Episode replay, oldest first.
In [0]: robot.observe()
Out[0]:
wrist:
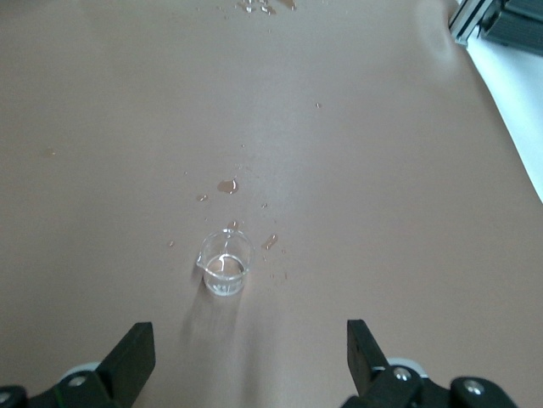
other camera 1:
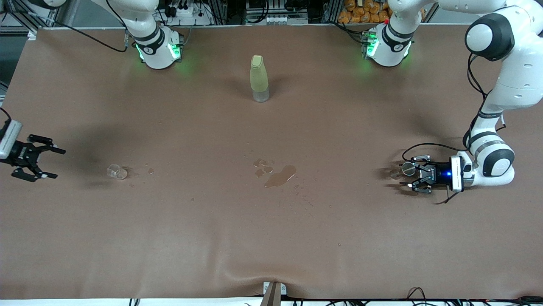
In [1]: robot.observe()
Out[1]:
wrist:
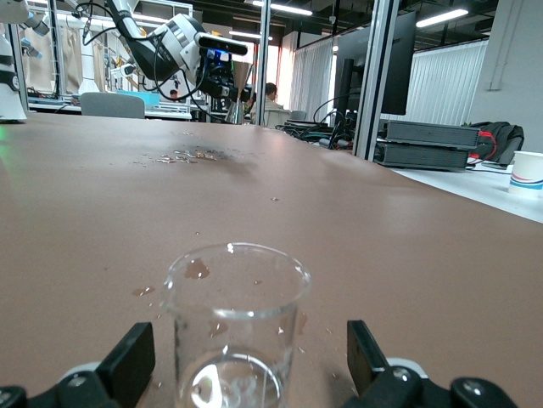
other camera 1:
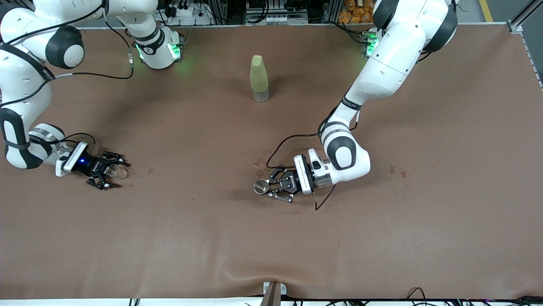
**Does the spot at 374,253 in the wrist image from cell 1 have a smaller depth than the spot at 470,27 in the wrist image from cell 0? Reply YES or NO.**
YES

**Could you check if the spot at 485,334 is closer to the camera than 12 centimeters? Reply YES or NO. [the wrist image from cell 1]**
NO

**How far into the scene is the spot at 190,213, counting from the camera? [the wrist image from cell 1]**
roughly 35.6 centimeters

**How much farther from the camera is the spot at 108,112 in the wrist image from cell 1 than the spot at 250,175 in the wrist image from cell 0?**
203.1 centimeters

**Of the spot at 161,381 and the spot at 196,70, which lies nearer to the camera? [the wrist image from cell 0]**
the spot at 161,381

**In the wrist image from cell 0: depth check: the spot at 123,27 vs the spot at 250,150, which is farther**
the spot at 123,27

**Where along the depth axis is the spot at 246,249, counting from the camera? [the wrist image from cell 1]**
roughly 28.2 centimeters

